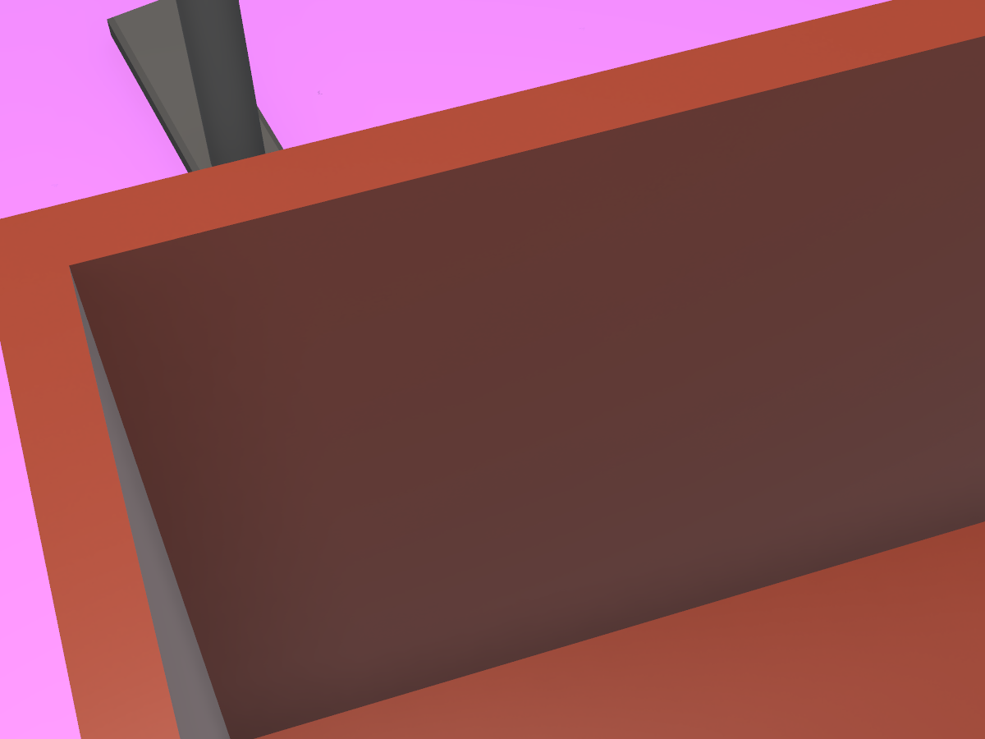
Q: Taking 30 cm as the threshold, is the spot at x=830, y=738 beyond it from the camera? Yes or no?
A: Yes.
Q: Tell me which of the spot at x=248, y=719 and the spot at x=593, y=147 sits nearer to the lens.
A: spot at x=593, y=147
Q: If you stretched a string from the spot at x=593, y=147 straight to the spot at x=830, y=738, how long would it be? (Unit: centimeters)
A: 22.6
Q: Depth reading at the spot at x=822, y=647? (Unit: centimeters)
A: 50.5
